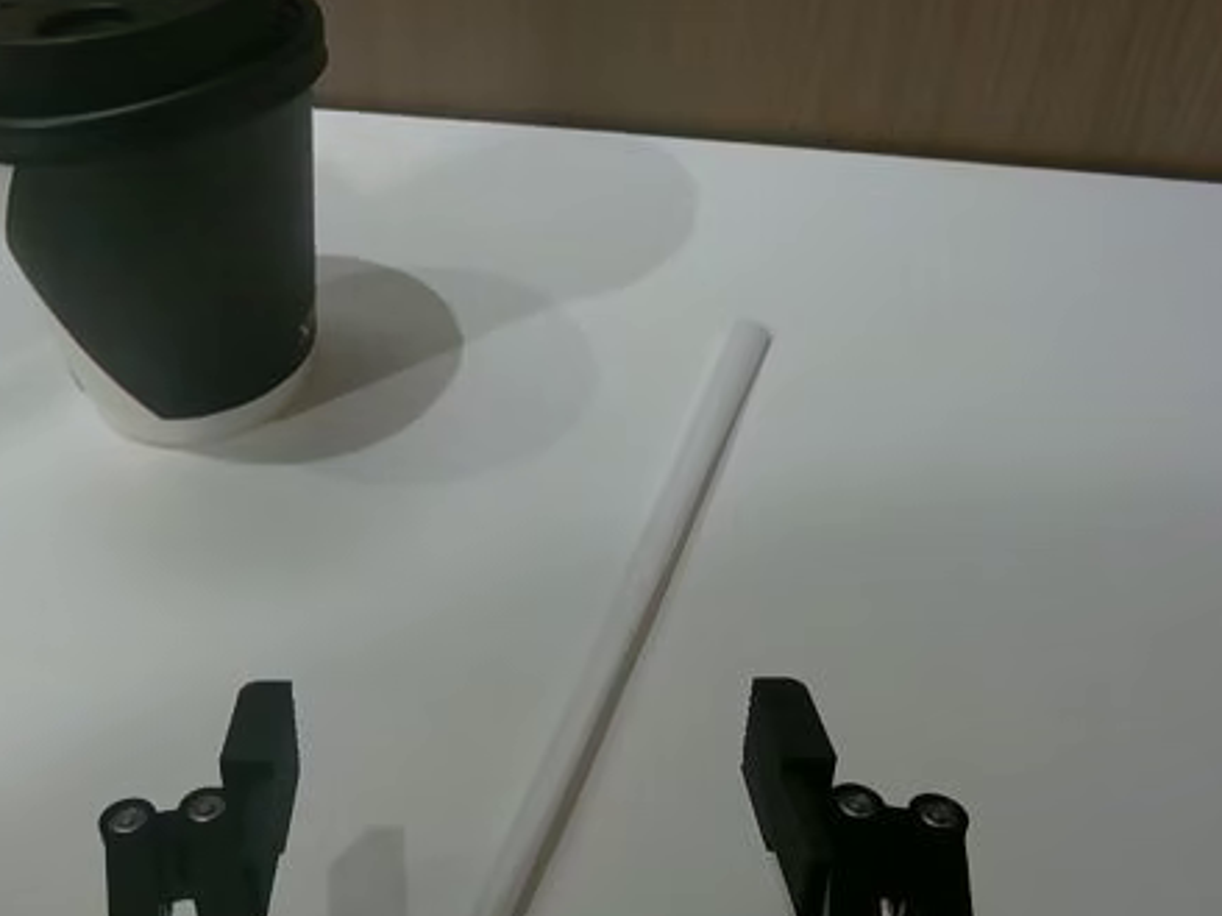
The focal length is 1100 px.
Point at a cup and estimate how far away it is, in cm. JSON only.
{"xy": [118, 70], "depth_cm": 20.6}
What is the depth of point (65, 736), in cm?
22.2
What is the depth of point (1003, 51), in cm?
35.0
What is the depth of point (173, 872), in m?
0.146
